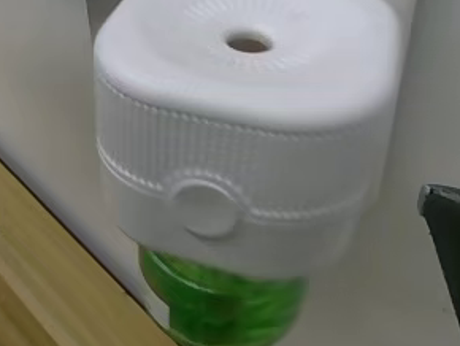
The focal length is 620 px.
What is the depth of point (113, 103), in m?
0.11
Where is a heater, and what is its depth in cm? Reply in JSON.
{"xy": [243, 126], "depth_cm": 10.3}
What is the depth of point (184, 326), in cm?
15.8
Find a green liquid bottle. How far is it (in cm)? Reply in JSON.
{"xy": [221, 303], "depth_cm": 14.5}
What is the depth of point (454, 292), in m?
0.10
